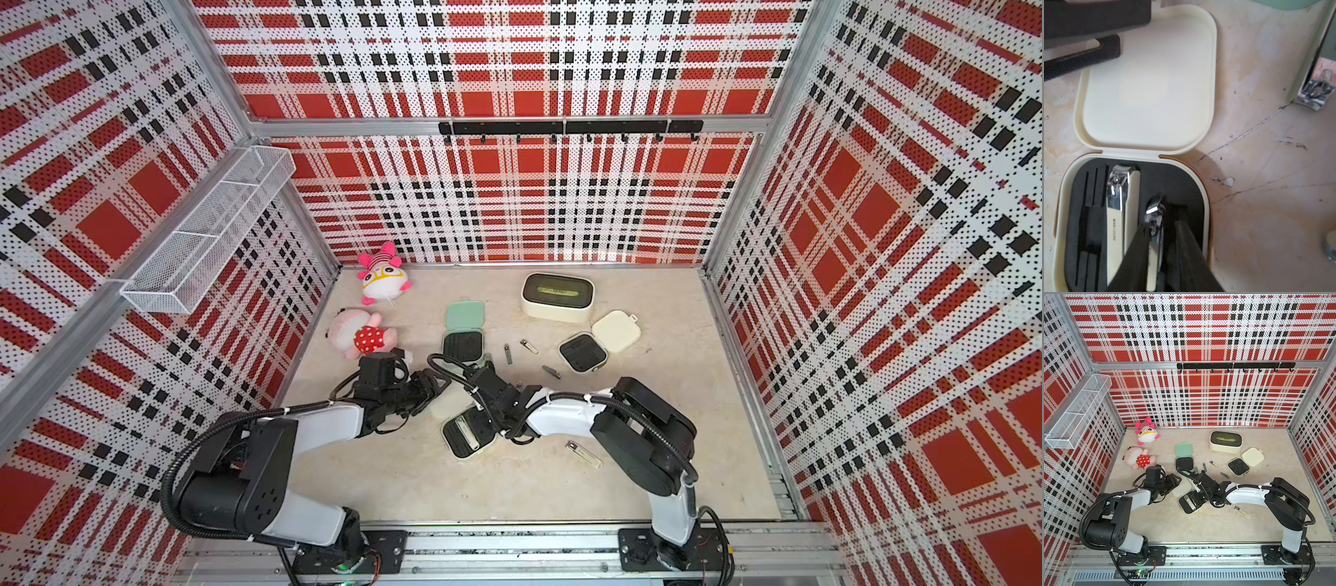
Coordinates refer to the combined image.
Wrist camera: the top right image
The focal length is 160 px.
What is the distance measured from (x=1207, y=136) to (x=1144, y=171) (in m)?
0.05

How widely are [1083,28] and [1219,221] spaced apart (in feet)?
0.41

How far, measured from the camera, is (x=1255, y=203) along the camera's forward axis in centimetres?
11.6

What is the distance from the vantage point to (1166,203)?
0.346 feet

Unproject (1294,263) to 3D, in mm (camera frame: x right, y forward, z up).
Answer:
(60, 112, -65)

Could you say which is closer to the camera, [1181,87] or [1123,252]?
[1123,252]

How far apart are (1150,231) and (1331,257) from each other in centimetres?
10.3

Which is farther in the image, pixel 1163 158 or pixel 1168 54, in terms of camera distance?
pixel 1168 54

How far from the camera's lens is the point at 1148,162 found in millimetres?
106

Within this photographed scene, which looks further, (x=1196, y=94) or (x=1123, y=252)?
(x=1196, y=94)

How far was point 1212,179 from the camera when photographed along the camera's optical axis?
4.67 inches

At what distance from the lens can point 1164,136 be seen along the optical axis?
12.2 cm

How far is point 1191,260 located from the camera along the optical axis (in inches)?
2.84

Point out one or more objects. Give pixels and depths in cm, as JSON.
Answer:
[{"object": "small silver clipper", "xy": [1155, 214], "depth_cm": 10.1}, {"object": "cream-handled clipper", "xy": [1120, 214], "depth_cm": 9.9}]

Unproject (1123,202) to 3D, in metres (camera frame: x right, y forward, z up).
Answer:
(-0.043, 0.100, -0.034)

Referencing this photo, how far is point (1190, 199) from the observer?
103 mm

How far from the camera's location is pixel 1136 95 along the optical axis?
125mm

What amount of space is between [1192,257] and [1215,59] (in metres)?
0.12
